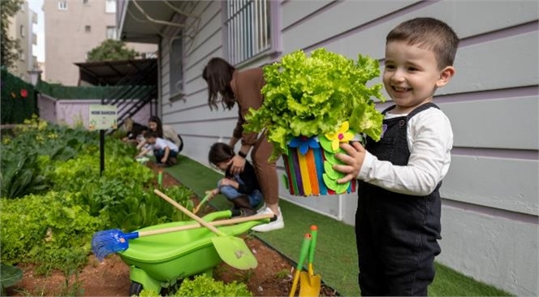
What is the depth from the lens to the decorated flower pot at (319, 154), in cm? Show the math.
Edges: (343, 121), (343, 194)
Physical span parallel to the image plane ~ 23.9 cm
Apparent span = 194 - 121 = 73 px
Focal length ~ 390 px
Distance from the camera = focal length * physical span / apparent span = 390 * 23.9 / 73 = 127.7 cm
